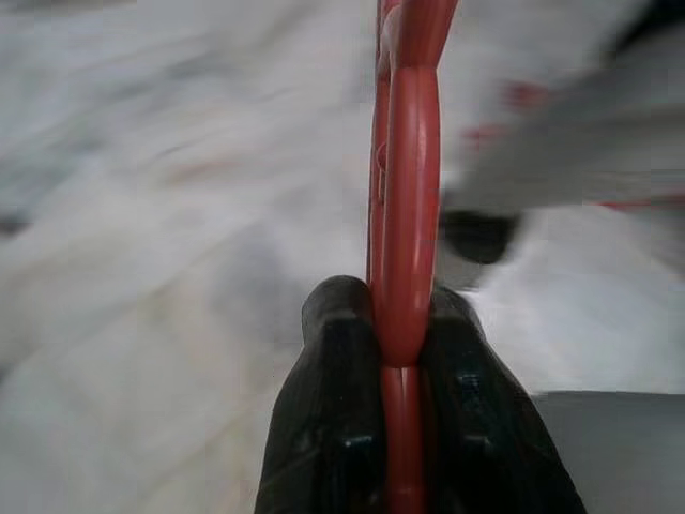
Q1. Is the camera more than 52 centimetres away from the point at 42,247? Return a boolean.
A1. true

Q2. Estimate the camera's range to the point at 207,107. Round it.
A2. ~86 centimetres

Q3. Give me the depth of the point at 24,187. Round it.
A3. ~80 centimetres

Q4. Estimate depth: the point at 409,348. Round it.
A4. ~7 centimetres

